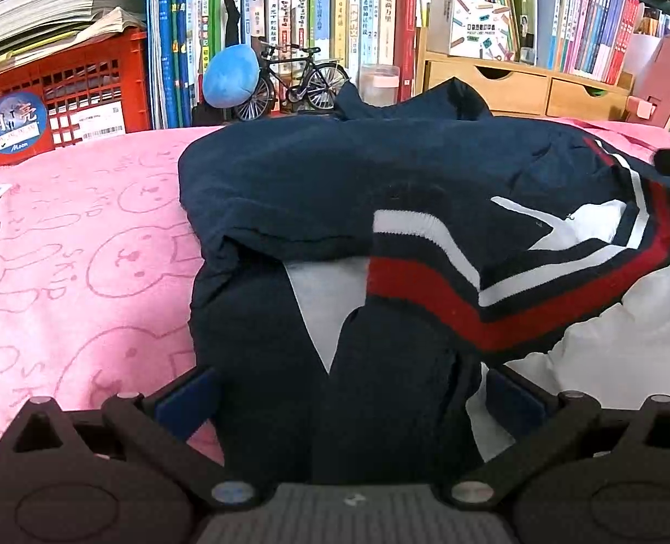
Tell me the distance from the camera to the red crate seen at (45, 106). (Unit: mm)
361
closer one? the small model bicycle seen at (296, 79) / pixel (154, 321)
pixel (154, 321)
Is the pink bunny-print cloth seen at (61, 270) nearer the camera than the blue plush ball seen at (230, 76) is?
yes
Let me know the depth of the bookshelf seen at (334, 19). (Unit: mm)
476
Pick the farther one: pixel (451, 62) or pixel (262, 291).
pixel (451, 62)
